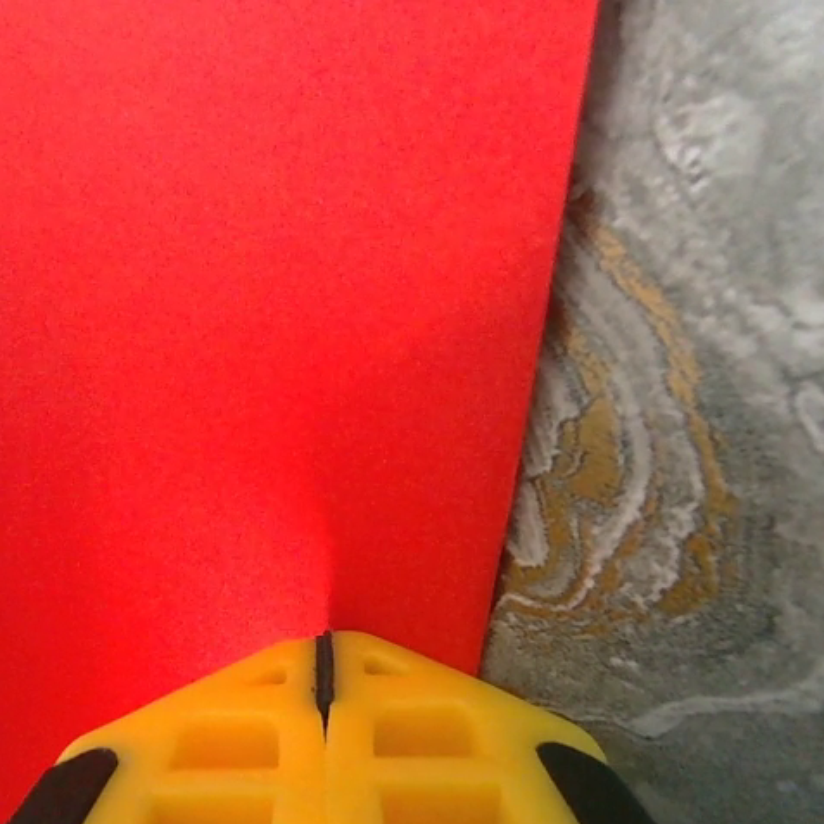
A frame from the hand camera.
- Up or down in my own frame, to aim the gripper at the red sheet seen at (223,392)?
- Move up.
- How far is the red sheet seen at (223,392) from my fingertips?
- My estimate: 1.6 in.
